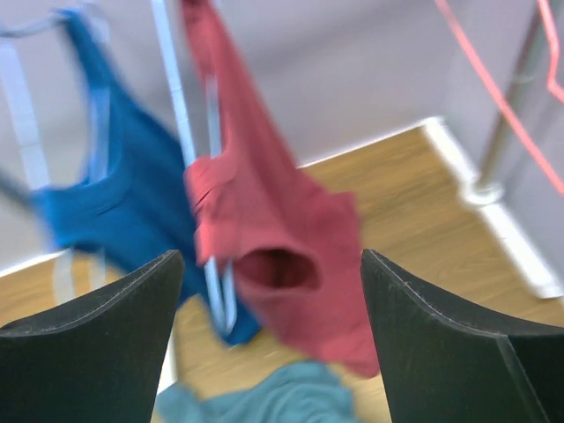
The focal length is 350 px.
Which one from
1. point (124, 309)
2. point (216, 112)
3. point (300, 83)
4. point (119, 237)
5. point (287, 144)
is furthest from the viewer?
point (287, 144)

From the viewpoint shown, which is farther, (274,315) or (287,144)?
(287,144)

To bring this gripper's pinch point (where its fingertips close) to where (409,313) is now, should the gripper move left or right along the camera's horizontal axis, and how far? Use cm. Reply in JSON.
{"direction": "right", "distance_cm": 3.9}

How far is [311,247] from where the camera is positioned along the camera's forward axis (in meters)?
0.573

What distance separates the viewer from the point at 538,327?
0.220ft

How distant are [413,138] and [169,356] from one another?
1.940ft

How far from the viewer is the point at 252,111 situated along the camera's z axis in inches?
14.95

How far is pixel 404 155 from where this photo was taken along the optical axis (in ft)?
2.185

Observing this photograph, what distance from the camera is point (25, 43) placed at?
42.1 centimetres

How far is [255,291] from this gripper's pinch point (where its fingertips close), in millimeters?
176

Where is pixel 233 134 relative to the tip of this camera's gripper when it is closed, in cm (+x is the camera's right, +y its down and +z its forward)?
(-4.2, -9.5, 18.1)

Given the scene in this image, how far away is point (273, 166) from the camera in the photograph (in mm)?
433

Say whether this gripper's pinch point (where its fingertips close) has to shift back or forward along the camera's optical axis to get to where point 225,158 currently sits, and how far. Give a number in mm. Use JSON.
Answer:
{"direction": "forward", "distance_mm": 100}

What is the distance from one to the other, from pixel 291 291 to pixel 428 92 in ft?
1.642

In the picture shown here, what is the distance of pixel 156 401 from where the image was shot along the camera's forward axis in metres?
0.499

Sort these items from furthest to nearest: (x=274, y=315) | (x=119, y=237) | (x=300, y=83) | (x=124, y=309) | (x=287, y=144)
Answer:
(x=287, y=144), (x=300, y=83), (x=274, y=315), (x=119, y=237), (x=124, y=309)

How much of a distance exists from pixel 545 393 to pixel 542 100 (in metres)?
0.537

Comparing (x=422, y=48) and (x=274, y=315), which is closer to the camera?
(x=274, y=315)

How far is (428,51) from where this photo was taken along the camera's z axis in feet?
1.873

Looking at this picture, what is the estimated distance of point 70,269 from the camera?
27.58 inches

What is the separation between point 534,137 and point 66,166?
0.732 meters

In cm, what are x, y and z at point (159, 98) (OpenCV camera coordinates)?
(-19.2, -17.6, 52.7)

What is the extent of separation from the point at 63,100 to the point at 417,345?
0.568m

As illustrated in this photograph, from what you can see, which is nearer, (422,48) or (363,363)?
(363,363)

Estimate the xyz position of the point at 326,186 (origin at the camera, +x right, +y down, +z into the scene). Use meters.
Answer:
(0.081, -0.052, 0.669)

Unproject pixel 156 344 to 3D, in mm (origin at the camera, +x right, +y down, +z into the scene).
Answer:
(-44, 45, 118)

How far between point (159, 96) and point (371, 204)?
398 millimetres
